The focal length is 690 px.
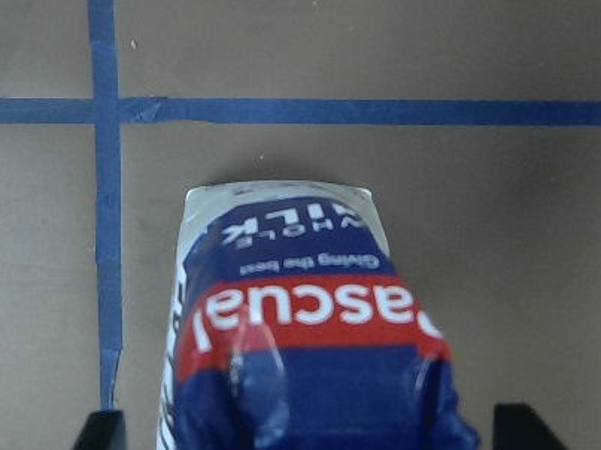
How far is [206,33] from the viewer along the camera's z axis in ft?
0.88

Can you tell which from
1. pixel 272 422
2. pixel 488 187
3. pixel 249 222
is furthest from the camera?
pixel 488 187

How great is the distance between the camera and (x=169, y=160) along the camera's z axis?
27.9cm

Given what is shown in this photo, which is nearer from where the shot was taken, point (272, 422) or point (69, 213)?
point (272, 422)

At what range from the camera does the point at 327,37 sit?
27.1cm

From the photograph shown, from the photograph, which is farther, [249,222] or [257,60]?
[257,60]

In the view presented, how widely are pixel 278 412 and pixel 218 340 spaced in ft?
0.06

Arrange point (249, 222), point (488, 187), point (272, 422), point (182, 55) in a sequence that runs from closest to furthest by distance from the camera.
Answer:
point (272, 422), point (249, 222), point (182, 55), point (488, 187)

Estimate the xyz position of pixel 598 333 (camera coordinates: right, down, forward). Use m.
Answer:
(0.128, 0.046, 0.310)

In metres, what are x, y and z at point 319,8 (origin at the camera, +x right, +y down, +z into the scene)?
(0.008, -0.085, 0.268)

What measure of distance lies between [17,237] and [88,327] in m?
0.05

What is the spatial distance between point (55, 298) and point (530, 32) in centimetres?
22.2

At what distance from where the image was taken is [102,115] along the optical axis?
0.27 metres

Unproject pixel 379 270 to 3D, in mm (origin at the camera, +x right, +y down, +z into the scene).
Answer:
(15, 9, 135)

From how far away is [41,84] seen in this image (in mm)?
268

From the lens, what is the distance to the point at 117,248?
287mm

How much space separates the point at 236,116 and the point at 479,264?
0.392 feet

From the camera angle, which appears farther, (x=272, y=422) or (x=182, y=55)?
(x=182, y=55)

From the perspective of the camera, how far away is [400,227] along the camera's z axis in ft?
0.96

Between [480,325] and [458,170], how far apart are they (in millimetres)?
69

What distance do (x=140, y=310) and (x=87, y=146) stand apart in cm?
7.3

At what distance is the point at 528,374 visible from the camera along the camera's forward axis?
0.31 meters

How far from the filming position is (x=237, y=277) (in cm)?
13.6
